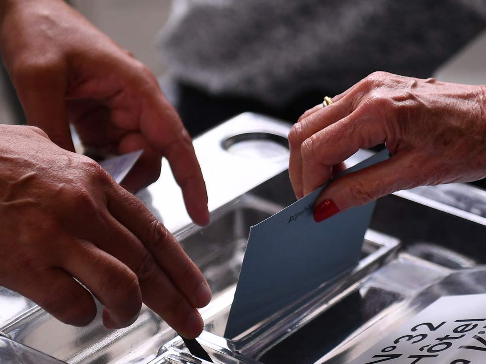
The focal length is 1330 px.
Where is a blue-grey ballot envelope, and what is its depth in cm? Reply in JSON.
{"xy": [296, 256], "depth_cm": 69.6}
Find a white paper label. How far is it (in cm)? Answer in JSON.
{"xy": [445, 349], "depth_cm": 66.6}
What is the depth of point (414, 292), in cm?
74.0
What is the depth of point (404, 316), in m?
0.713
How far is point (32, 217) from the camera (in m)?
0.615
